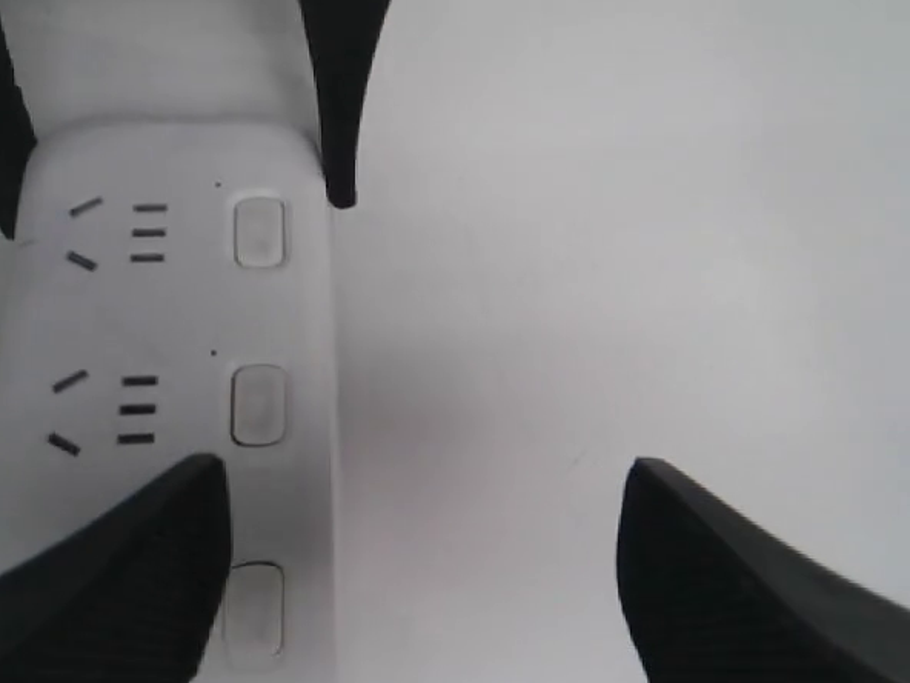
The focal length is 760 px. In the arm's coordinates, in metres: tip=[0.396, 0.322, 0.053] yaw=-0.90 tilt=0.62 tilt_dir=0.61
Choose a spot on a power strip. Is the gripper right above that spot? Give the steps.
Power strip: pixel (169, 316)
Going straight down, the gripper lands at: (403, 542)
Gap right in the picture ≈ -0.053 m
Gap up in the picture ≈ 0.047 m
Picture right, in the arm's axes = (cos(yaw), sin(yaw)) = (cos(-0.90), sin(-0.90)) = (0.622, -0.783)
Picture up, in the arm's axes = (-sin(yaw), cos(yaw)) = (0.783, 0.622)
Move = gap right * picture right + gap up * picture up = -0.053 * (0.622, -0.783) + 0.047 * (0.783, 0.622) = (0.004, 0.071) m
New position = tip + move = (0.396, 0.322) + (0.004, 0.071) = (0.400, 0.393) m
Distance to move = sqrt(0.004^2 + 0.071^2) = 0.071 m
Lined up (within 0.02 m)? 0.071 >= 0.02, so no
